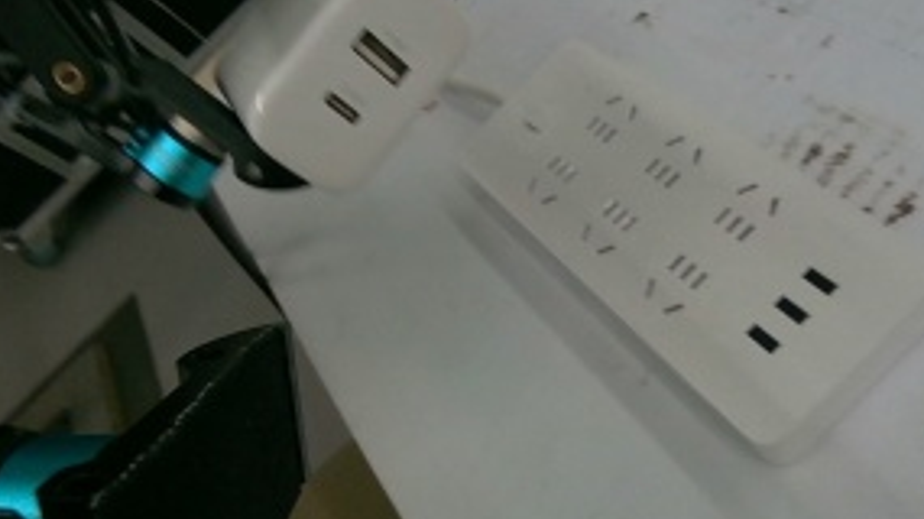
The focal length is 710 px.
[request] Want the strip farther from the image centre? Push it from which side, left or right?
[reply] left
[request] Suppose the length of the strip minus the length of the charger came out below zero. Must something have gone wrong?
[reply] yes
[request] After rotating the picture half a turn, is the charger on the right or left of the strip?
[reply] right
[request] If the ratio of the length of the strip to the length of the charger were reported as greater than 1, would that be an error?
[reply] no
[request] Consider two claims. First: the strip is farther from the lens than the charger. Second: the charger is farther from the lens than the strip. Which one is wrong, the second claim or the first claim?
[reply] the second claim
